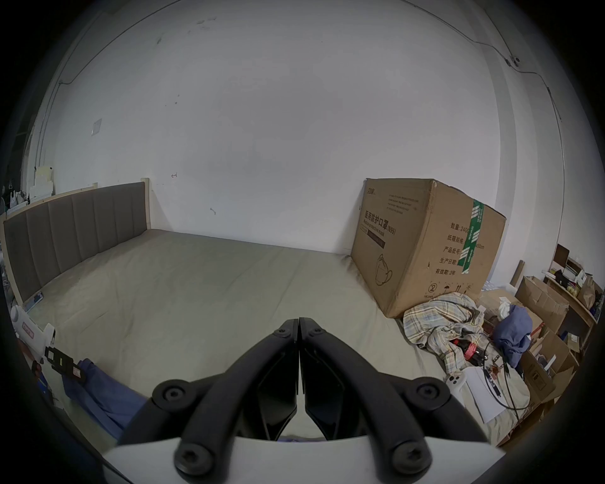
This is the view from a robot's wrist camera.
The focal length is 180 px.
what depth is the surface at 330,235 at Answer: 111.3 centimeters
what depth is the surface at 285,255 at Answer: 97.7 centimeters
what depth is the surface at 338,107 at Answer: 84.9 centimeters
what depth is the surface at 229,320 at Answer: 46.0 centimeters
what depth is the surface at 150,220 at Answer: 103.9 centimeters
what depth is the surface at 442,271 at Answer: 50.4 centimeters
